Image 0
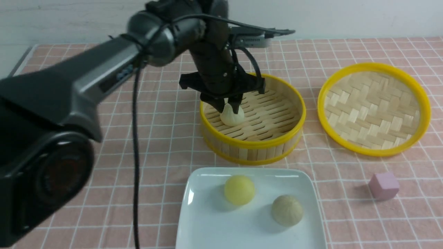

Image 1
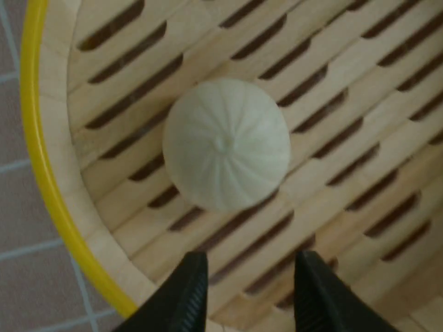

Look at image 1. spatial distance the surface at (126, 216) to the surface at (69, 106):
0.053 metres
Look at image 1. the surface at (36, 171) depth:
0.145 metres
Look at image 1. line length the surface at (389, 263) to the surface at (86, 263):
0.130 metres
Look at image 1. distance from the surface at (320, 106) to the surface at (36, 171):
0.120 metres
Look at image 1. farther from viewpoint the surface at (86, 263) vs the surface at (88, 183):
The surface at (88, 183)
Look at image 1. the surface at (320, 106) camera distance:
0.189 metres
